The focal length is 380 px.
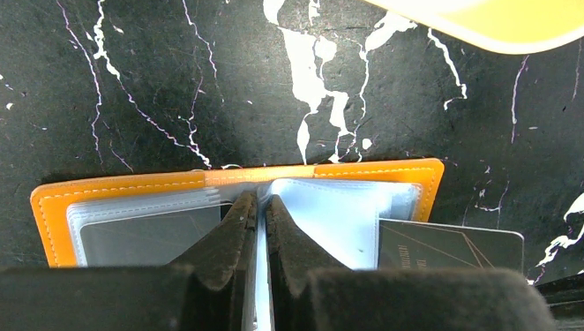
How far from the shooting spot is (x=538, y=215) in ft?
0.68

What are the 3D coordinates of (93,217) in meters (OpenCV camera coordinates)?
(-0.072, 0.019, 0.133)

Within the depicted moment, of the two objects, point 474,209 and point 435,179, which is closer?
point 435,179

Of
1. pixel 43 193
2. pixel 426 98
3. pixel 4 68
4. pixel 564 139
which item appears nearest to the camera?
pixel 4 68

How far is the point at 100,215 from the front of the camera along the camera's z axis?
0.437 feet

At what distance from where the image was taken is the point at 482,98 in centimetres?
15.7

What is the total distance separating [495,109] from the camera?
0.16 meters

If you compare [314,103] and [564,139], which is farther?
[564,139]

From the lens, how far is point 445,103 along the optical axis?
15.3 centimetres

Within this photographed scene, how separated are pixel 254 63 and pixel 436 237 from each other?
90 millimetres

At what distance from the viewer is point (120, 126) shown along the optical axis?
12.2 cm

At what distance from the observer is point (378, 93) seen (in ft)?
0.47

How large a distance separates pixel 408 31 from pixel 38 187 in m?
0.14

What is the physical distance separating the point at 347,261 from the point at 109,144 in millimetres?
105

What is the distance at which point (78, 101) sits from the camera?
4.50 inches

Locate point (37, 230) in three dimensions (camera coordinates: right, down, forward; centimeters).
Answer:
(-9.3, 2.4, 13.3)

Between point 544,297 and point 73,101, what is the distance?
17.1 centimetres

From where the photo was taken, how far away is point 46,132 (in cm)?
11.6

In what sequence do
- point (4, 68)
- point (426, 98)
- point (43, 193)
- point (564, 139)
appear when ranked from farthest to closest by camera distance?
1. point (564, 139)
2. point (426, 98)
3. point (43, 193)
4. point (4, 68)

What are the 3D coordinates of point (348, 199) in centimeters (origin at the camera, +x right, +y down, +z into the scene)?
(2.2, 1.4, 15.5)

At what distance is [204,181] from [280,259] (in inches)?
2.61

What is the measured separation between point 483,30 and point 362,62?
0.05 meters

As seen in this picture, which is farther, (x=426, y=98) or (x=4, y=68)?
(x=426, y=98)
